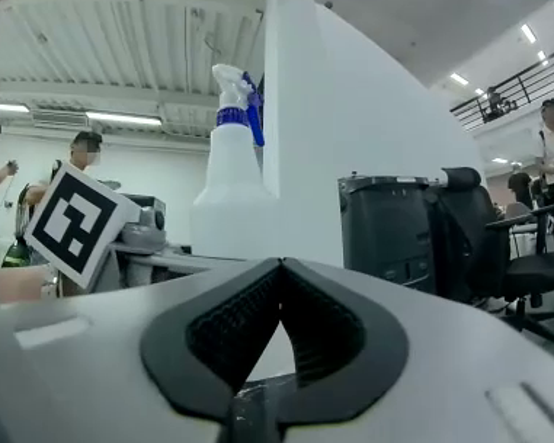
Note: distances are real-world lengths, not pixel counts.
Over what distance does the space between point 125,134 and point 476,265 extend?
505.3 centimetres

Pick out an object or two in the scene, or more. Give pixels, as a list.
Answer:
- spray bottle [230,186]

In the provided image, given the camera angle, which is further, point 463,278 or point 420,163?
point 420,163

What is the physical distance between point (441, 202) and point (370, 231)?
25.07 inches

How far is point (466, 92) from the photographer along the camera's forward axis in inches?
196.02

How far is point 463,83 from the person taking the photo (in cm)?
482.7

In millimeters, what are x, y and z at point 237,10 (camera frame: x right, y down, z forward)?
(-318, -1502, 1113)

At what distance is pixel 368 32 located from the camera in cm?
375.2

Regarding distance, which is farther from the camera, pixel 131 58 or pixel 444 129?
pixel 444 129

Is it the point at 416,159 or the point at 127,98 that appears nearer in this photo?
the point at 416,159

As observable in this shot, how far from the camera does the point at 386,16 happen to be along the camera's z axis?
125.98 inches

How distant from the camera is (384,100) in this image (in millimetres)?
1788

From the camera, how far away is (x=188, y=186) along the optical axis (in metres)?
3.837

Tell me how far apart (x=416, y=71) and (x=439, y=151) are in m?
5.019

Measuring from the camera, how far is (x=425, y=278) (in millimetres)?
1042

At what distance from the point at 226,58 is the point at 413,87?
2.360m

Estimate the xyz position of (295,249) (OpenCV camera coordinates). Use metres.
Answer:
(0.058, 0.087, 0.697)

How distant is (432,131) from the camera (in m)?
2.116
